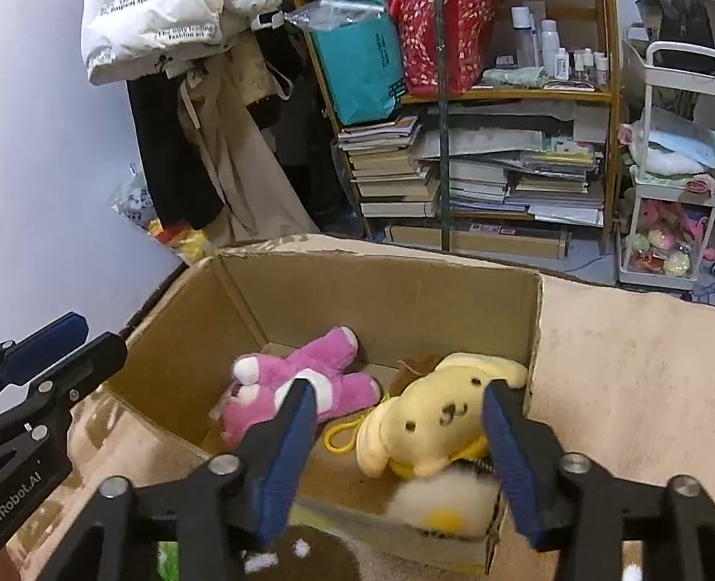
> What is the depth value of the spot at pixel x=385, y=375 (mm)? A rough figure will do. Digits only.
300
> Seen from the camera, which is farther off, the spot at pixel x=654, y=415 or the spot at pixel x=454, y=81?
spot at pixel x=454, y=81
> The spot at pixel x=186, y=415 and the spot at pixel x=98, y=316: how much farther off is the second one (mm)? A rough figure will do. Digits only.
773
> From this vantage point, how far off is the spot at pixel x=279, y=79 (mm)? A rough figure will do. Digits only.
956
